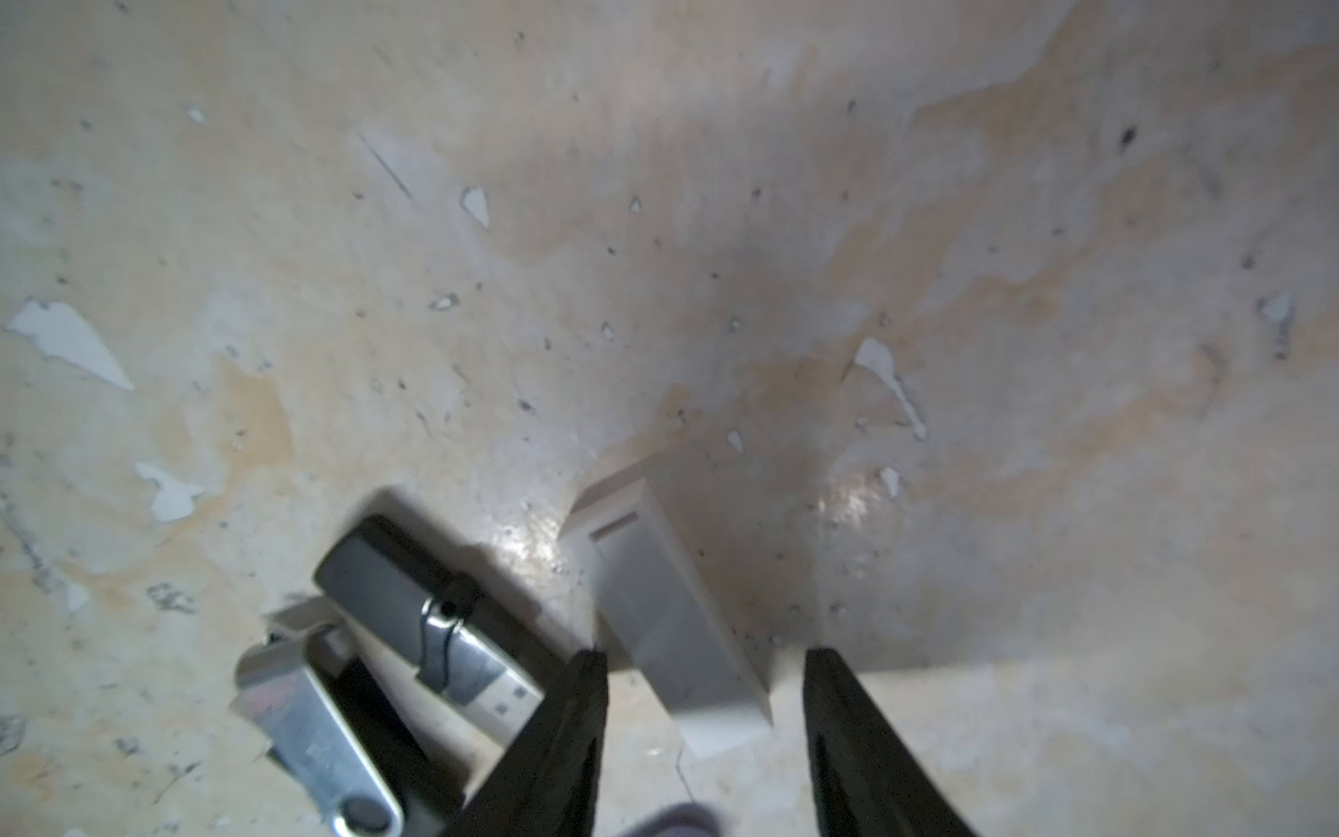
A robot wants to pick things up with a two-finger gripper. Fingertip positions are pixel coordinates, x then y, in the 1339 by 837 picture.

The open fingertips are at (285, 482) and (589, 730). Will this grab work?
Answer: Yes

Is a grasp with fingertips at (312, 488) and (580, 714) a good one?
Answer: Yes

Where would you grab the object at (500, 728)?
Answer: [[303, 434], [570, 773]]

